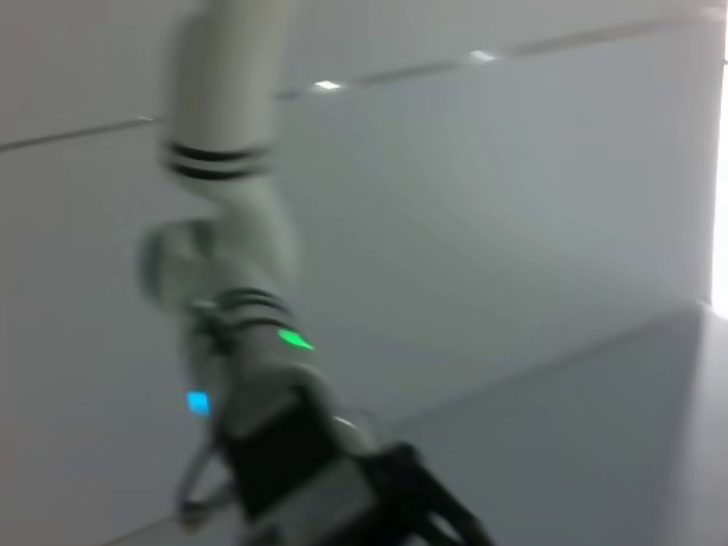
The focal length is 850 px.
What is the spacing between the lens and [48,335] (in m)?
0.80

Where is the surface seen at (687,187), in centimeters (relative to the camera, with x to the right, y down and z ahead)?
(42.8, -11.4, 113.0)

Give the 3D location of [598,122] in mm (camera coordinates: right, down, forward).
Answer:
(281, -181, 1024)

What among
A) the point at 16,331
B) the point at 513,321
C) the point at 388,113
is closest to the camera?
the point at 16,331

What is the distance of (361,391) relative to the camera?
98.2 cm

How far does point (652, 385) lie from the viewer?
99.8 centimetres

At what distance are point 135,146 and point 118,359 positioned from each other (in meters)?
0.21

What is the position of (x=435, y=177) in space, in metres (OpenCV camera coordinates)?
(0.079, -0.105, 0.941)

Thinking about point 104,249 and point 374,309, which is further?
point 374,309

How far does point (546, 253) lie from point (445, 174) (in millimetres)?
190

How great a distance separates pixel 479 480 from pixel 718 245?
1.787 feet

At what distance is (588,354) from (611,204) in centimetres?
19.3

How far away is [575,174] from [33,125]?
0.61 metres

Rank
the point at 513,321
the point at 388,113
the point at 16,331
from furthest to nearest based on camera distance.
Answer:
1. the point at 513,321
2. the point at 388,113
3. the point at 16,331

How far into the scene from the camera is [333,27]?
83.4 centimetres

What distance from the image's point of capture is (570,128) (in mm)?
1008

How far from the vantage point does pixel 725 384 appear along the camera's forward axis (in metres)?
0.98

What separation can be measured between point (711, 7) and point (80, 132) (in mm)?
760

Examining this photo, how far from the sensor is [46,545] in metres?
0.85

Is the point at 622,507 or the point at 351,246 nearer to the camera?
the point at 622,507

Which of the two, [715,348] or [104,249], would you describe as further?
[715,348]

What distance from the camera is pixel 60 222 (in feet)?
2.54

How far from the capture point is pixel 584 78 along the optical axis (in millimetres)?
995
